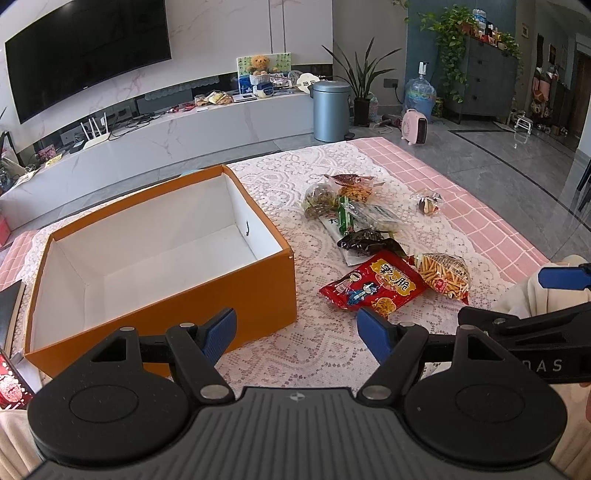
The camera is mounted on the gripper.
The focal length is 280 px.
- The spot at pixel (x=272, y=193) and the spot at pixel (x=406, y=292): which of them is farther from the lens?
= spot at pixel (x=272, y=193)
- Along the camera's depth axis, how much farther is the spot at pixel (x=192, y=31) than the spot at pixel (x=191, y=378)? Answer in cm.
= 121.4
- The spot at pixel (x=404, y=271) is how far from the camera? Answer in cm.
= 34.1
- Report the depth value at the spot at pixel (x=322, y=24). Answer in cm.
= 154.6
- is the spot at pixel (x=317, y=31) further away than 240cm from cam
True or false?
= false
